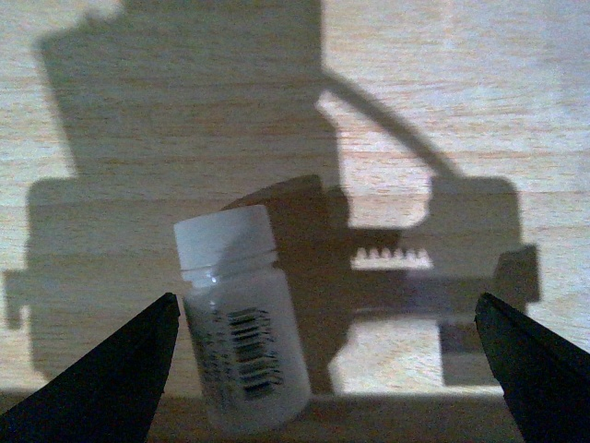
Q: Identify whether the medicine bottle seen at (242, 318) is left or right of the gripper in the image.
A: Left
